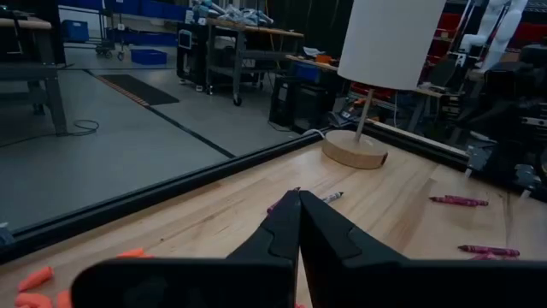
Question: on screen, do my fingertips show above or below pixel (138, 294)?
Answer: Above.

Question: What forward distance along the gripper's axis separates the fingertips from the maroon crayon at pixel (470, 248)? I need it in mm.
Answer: 221 mm.

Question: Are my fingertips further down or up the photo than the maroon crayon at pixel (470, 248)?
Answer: Up.

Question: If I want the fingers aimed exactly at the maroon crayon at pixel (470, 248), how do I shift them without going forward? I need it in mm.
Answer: 262 mm to the right / 196 mm down.

